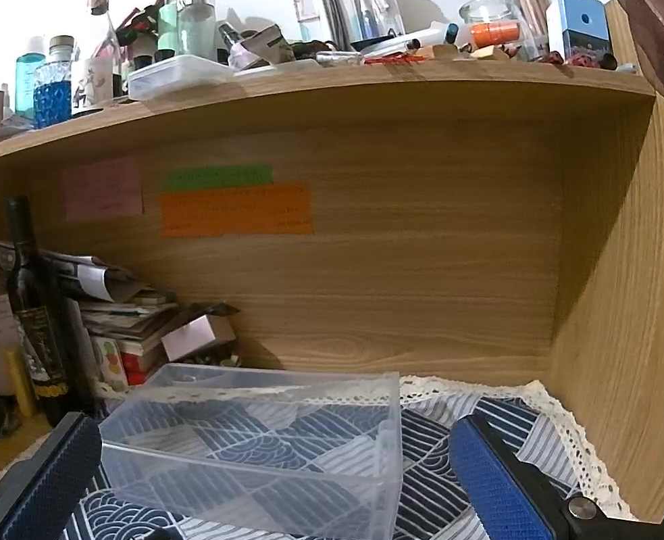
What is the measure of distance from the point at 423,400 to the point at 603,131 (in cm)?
35.9

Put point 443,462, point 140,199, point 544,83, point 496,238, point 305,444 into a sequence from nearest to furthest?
point 544,83, point 443,462, point 305,444, point 496,238, point 140,199

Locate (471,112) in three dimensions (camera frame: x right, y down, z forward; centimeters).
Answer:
(14.9, -16.5, 39.8)

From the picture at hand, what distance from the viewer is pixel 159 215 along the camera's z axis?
1.763 feet

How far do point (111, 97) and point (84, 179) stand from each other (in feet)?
0.853

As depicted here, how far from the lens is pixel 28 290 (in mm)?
383

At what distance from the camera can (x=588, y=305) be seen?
1.286ft

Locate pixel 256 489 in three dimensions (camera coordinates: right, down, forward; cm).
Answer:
(-5.2, 16.1, 27.2)

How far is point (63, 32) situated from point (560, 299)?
0.850 meters

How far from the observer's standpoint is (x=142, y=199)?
53.5 cm

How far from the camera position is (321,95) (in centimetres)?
29.4

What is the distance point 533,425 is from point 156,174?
563 mm

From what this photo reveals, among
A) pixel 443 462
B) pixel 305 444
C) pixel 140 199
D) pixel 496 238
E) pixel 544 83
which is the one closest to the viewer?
pixel 544 83

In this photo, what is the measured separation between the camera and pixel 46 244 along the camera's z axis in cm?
57.0

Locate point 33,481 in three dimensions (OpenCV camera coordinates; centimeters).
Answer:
(-6.3, 4.5, 6.4)

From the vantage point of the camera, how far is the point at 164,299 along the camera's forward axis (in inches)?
20.97

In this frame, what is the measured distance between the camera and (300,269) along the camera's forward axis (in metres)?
0.529

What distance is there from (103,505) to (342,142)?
46.9cm

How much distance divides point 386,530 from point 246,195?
41.1cm

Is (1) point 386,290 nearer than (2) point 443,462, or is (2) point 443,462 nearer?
(2) point 443,462

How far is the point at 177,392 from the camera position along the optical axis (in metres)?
0.449

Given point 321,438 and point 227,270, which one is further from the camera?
point 227,270

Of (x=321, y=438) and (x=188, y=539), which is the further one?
(x=321, y=438)
